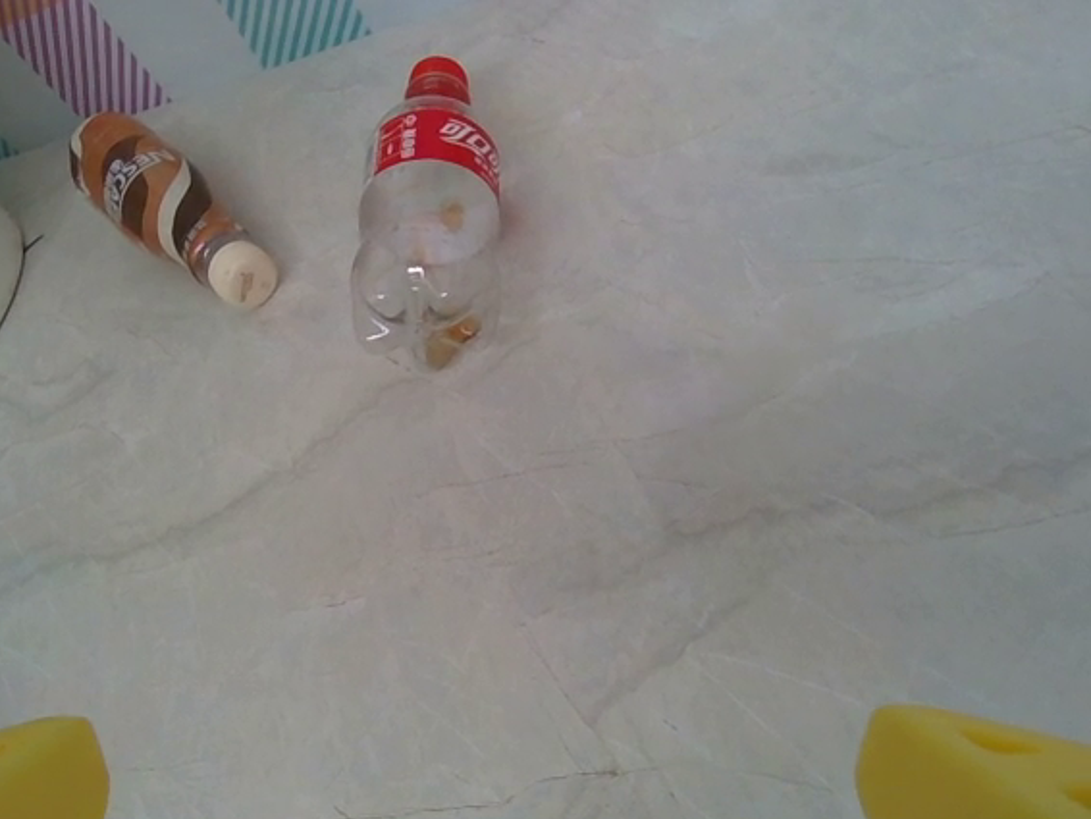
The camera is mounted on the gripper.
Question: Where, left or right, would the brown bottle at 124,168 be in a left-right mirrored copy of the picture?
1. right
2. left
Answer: 1

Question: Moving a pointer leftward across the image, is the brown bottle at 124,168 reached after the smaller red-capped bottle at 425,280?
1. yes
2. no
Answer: 1

